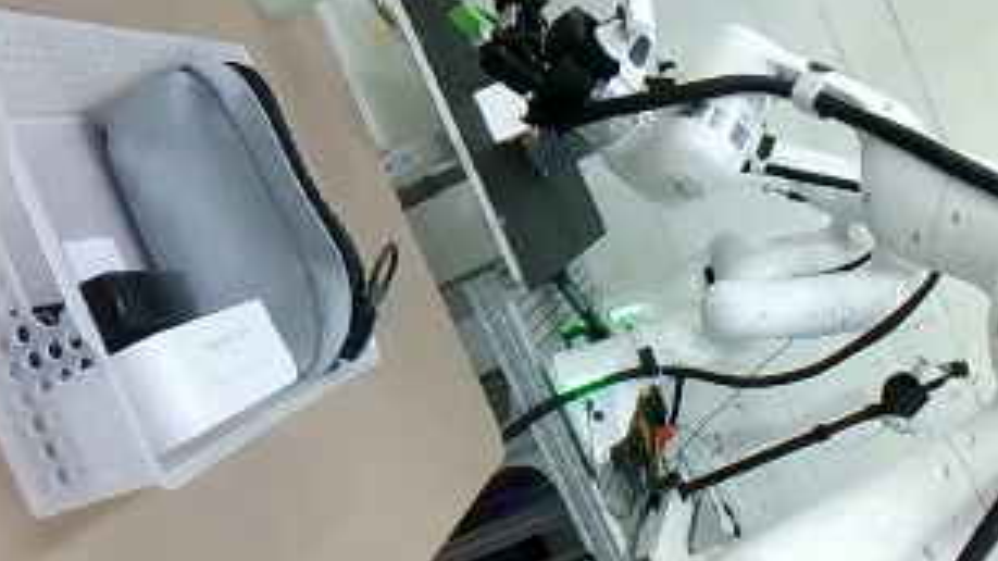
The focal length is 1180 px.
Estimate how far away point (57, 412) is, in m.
0.461
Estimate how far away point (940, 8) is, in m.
3.137
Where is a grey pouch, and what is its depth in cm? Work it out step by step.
Location: (229, 210)
Opposite edges: (140, 86), (354, 358)
Span in the image = sqrt((354 - 140)^2 + (358 - 86)^2) = 346 px
Real span: about 19.6 cm
Distance from the camera = focal length * real span / span in the image = 1180 * 19.6 / 346 = 66.8 cm
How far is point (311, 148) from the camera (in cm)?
97.4
